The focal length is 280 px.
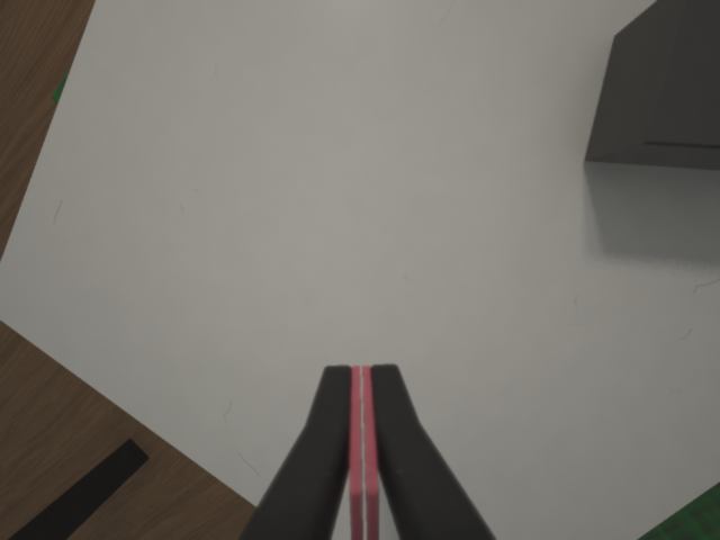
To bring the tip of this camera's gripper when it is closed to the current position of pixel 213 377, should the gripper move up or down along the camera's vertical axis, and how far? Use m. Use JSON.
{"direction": "down", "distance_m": 0.026}

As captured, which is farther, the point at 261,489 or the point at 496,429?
the point at 261,489

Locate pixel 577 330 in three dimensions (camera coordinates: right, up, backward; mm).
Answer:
(98, -27, -126)

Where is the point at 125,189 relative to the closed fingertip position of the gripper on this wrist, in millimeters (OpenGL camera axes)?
(-119, 75, -59)

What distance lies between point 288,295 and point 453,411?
0.10 metres

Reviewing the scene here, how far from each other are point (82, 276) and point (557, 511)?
28.3 centimetres

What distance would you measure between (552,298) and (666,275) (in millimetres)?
44

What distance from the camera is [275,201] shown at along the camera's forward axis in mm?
133

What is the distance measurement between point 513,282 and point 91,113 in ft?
0.71

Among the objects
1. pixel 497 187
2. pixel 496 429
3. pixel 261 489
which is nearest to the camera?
pixel 497 187

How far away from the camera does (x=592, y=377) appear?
12.9 centimetres

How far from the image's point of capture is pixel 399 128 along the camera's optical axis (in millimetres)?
120

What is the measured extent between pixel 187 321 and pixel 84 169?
9.2cm

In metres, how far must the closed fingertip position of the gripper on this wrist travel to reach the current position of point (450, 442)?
0.10

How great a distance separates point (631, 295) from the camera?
4.75 inches

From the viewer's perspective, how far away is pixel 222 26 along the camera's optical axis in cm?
12.2

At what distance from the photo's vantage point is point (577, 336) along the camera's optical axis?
0.13 metres

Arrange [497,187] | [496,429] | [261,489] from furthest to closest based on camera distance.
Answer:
[261,489], [496,429], [497,187]

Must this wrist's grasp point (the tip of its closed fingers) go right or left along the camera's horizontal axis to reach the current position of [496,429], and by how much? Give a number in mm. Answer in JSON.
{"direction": "right", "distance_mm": 68}

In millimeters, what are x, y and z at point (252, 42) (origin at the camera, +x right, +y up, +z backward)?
(-47, 99, -121)

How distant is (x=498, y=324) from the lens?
0.428 ft

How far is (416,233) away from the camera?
0.13m

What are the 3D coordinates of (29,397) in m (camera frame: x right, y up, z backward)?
(-1.183, -0.458, -1.006)

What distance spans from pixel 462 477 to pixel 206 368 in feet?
0.49

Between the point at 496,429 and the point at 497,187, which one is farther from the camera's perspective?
the point at 496,429

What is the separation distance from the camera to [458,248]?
0.415 feet

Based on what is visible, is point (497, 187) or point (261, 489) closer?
point (497, 187)
